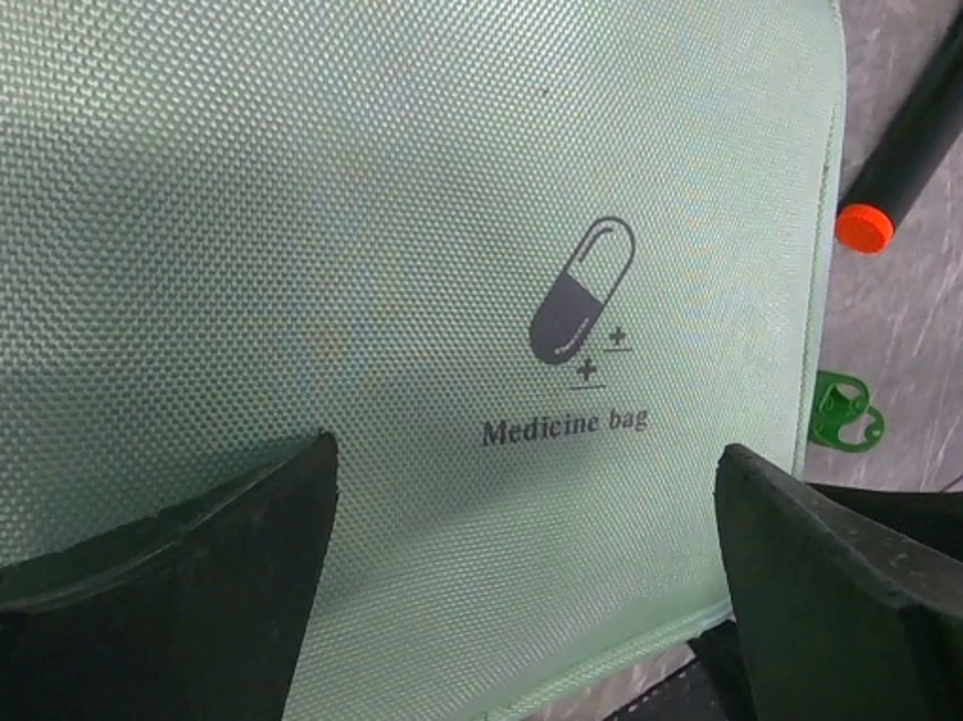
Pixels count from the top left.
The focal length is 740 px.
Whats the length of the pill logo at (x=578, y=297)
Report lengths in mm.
approximately 41 millimetres
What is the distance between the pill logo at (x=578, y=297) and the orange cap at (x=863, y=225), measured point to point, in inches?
approximately 12 inches
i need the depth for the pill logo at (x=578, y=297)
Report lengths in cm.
approximately 18 centimetres
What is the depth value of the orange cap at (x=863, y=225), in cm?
approximately 43 centimetres
